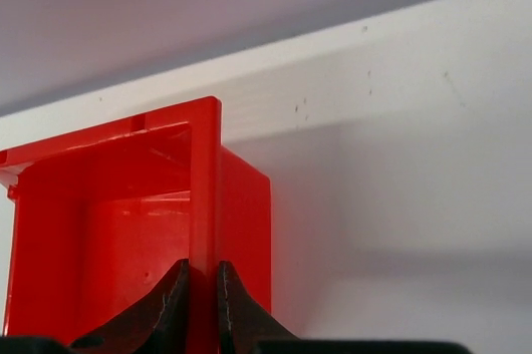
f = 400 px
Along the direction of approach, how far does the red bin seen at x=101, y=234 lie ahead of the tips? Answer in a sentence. In the gripper's forward direction, the gap from the tips to the red bin seen at x=101, y=234 measures 72mm.
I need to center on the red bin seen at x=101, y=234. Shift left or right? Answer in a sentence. To bring the tool in line with the red bin seen at x=101, y=234, nudge it left.
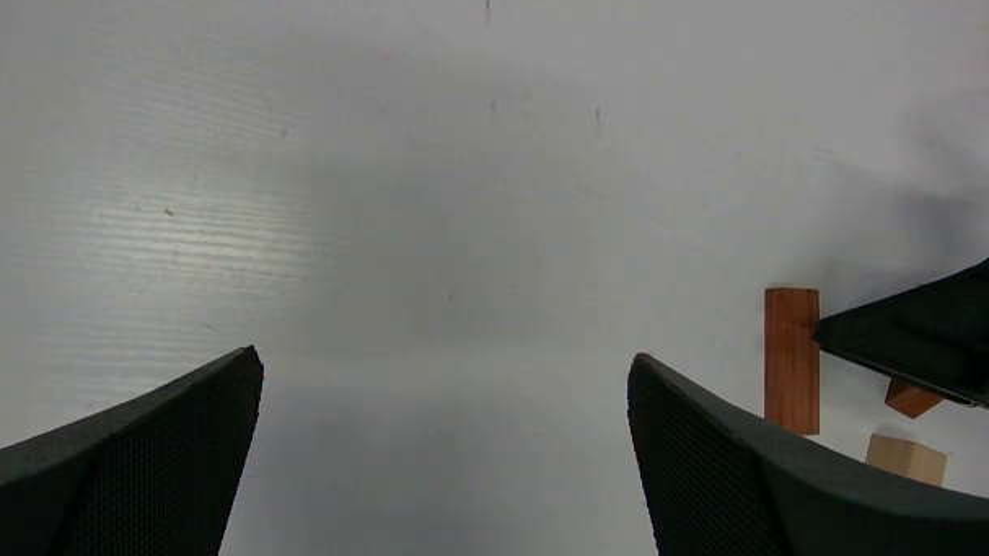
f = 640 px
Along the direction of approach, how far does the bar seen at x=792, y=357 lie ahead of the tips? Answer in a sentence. In the gripper's forward direction, the gap from the tips to the bar seen at x=792, y=357 measures 132mm.
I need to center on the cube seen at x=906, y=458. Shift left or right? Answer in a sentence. To bring the tool in line with the cube seen at x=906, y=458, nudge it right.
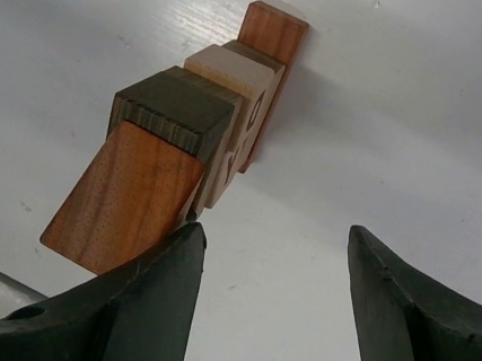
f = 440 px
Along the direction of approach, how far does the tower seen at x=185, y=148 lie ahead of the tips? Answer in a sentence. In the gripper's forward direction, the gap from the tips to the tower seen at x=185, y=148 measures 11mm.
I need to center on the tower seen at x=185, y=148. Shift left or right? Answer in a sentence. To bring the tool in line with the tower seen at x=185, y=148, nudge it left.
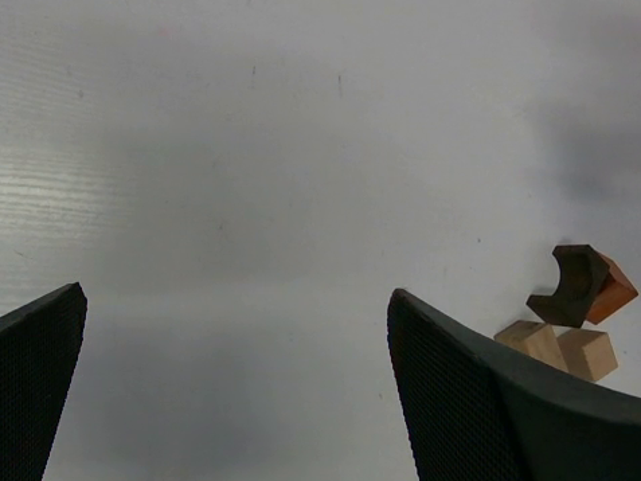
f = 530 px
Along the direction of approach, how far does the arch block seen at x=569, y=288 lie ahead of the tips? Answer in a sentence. In the gripper's forward direction, the gap from the tips to the arch block seen at x=569, y=288 measures 156mm.
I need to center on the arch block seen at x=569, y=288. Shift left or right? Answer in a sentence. To bring the tool in line with the arch block seen at x=569, y=288, nudge it right.
